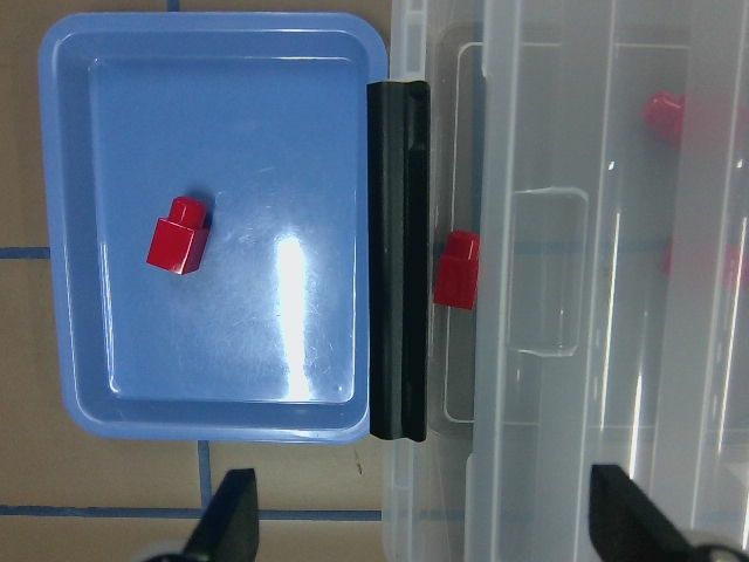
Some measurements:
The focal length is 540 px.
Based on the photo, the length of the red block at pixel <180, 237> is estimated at 0.058 metres.
